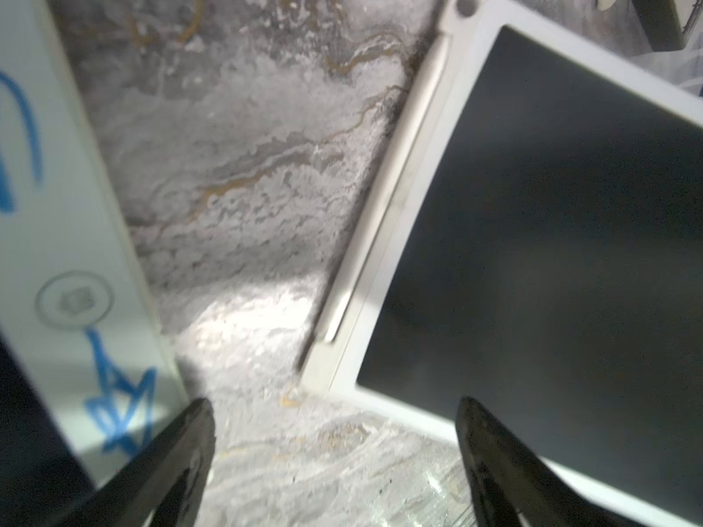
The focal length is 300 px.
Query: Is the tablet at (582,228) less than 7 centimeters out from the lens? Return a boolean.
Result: false
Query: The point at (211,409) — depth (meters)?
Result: Around 0.095 meters.
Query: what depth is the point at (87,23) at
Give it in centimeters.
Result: Approximately 5.8 centimeters.
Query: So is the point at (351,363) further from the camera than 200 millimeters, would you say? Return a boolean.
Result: false
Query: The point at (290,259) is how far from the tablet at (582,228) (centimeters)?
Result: Close to 11.8 centimeters.
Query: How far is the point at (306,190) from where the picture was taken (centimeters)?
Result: It's 10.0 centimeters away.
